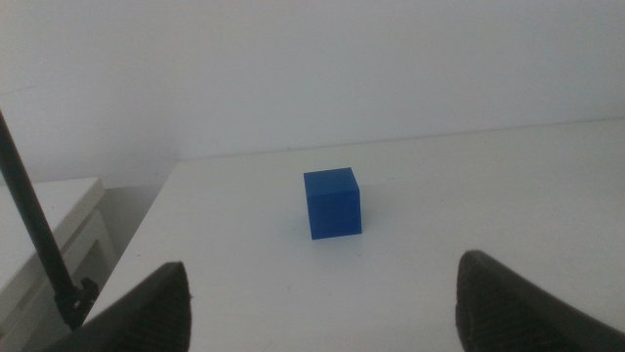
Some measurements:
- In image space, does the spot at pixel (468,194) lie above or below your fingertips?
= Above
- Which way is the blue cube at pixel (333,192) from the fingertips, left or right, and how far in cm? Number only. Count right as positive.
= 1.7
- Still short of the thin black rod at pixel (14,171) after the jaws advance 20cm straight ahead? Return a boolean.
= True
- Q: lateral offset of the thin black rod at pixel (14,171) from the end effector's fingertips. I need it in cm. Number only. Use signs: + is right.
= -26.0
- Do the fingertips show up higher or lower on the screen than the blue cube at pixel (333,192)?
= Lower
